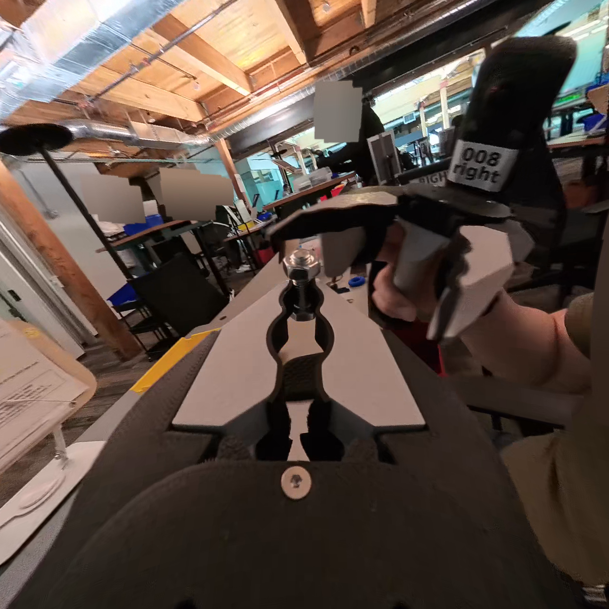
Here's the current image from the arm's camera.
measured distance the dark threaded bolt near x=301, y=298 to the silver hex nut near x=301, y=264: 1.8 centimeters.
the dark threaded bolt near x=301, y=298 distance from lens: 13.0 centimeters.
closer to camera (the spot at x=199, y=387 vs the spot at x=301, y=186): The spot at x=199, y=387.
the silver hex nut near x=301, y=264 camera depth: 12.1 centimeters.
camera range to the spot at x=198, y=313: 134.2 centimeters.
